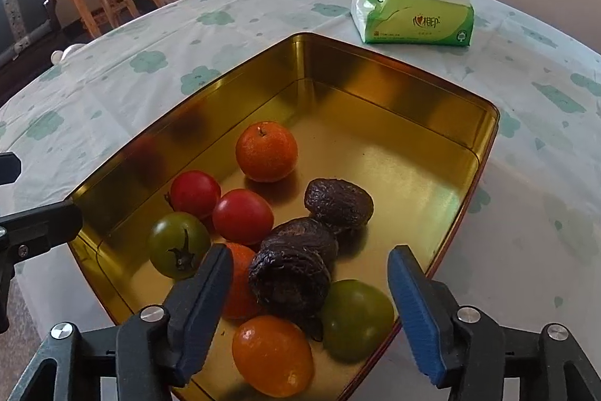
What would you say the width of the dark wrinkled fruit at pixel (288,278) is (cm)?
3.3 cm
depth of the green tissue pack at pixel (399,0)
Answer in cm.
30.6 cm
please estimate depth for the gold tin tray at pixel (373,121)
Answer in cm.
25.2 cm
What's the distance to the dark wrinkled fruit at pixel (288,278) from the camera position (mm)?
125 mm
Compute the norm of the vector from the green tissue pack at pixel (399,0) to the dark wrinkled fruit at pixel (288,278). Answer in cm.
30.6 cm
